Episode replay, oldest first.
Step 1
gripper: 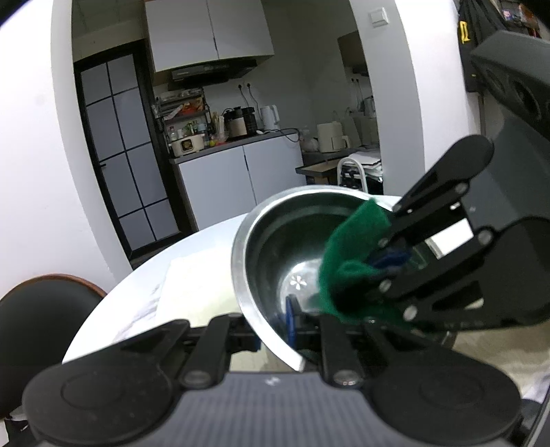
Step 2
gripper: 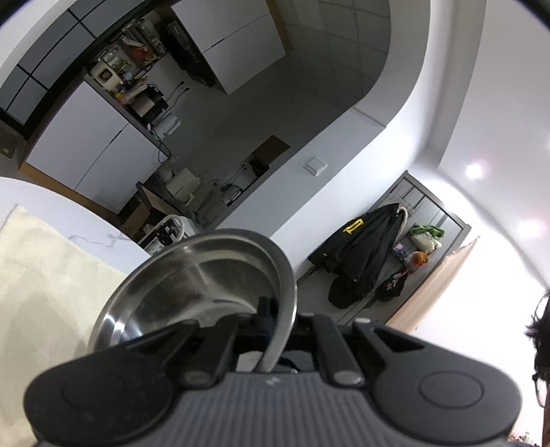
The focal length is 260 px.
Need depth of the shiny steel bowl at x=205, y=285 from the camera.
It's 0.17 metres away.

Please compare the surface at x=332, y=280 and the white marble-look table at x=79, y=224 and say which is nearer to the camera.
It looks like the white marble-look table at x=79, y=224 is nearer.

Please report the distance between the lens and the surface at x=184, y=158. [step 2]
I'd estimate 2.49 metres.

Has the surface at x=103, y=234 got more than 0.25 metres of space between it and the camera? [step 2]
yep

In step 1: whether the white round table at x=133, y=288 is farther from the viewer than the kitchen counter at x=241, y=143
nope

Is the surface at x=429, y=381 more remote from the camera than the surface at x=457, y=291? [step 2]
nope

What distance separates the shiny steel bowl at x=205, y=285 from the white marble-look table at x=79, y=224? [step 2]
Somewhere around 0.29 metres.

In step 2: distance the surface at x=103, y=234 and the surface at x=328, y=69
The distance is about 2.32 metres.

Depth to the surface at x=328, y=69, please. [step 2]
Roughly 1.88 metres.

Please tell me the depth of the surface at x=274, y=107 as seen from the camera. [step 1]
Roughly 1.96 metres from the viewpoint.

